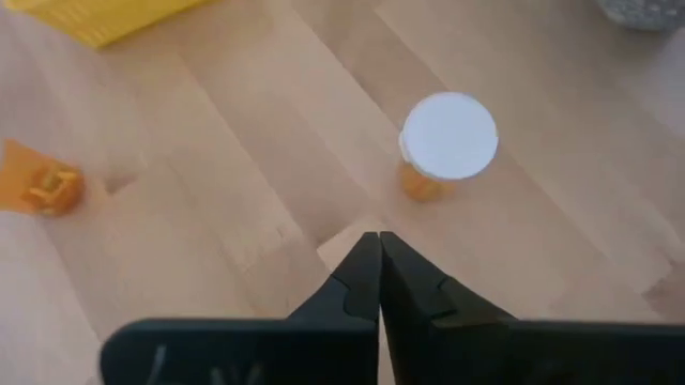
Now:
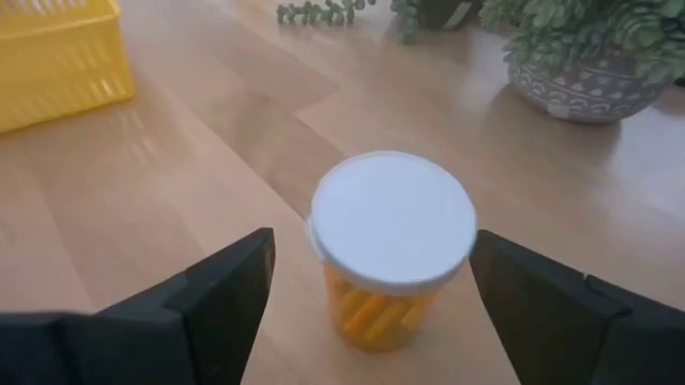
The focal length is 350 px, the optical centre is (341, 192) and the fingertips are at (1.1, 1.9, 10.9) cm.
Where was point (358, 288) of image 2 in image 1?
[423, 176]
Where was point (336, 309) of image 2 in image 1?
[406, 180]
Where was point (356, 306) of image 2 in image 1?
[417, 180]
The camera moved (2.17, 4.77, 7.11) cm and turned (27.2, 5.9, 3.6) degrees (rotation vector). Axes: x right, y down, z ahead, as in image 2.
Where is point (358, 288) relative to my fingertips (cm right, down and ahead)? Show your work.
Same point in image 1: (423, 176)
Lens distortion: small
With the camera's turn undone = (423, 176) rotated by (-27.2, -5.9, -3.6) degrees = (395, 346)
Disparity in y = 346 - 288 = 58 px
Pixels from centre = 346 - 192 = 154 px
Depth = (focal length * move down - pixels from centre * move ahead) / disparity = (350 * 4.77 - 154 * 7.11) / 58 = (1669.5 - 1094.94) / 58 = 574.56 / 58 = 9.9 cm
Right of the camera = (x - centre x) * depth / focal length = (358 - 341) * 9.9 / 350 = 0.5 cm
Down from the camera = (y - centre y) * depth / focal length = (288 - 192) * 9.9 / 350 = 2.7 cm
Offset = (right, down, depth) - fingertips = (0.5, 2.7, 9.9) - (1.1, 1.9, 10.9) = (-0.6, 0.8, -1.0) cm
Between the fingers? yes
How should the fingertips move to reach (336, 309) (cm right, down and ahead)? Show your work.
Same point in image 1: (406, 180)
Lens distortion: small
With the camera's turn undone = (406, 180) rotated by (-27.2, -5.9, -3.6) degrees = (378, 352)
Disparity in y = 352 - 309 = 43 px
Pixels from centre = 352 - 192 = 160 px
Depth = (focal length * move down - pixels from centre * move ahead) / disparity = (350 * 4.77 - 160 * 7.11) / 43 = (1669.5 - 1137.6) / 43 = 531.9 / 43 = 12.4 cm
Right of the camera = (x - centre x) * depth / focal length = (336 - 341) * 12.4 / 350 = -0.2 cm
Down from the camera = (y - centre y) * depth / focal length = (309 - 192) * 12.4 / 350 = 4.1 cm
Offset = (right, down, depth) - fingertips = (-0.2, 4.1, 12.4) - (1.1, 1.9, 10.9) = (-1.3, 2.2, 1.5) cm
Between the fingers? no
